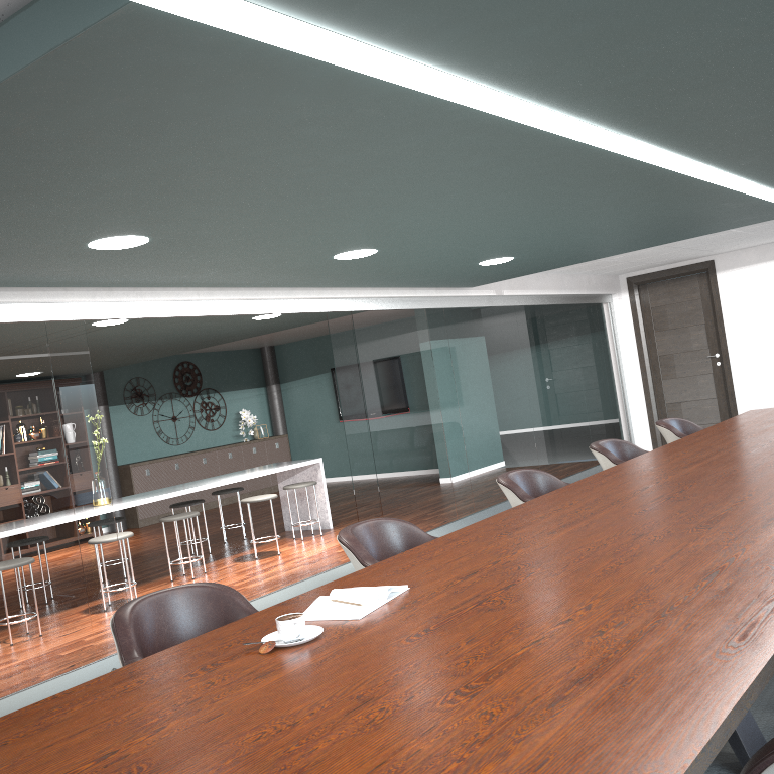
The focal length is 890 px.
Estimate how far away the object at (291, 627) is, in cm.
208.6
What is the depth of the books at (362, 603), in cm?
235.1
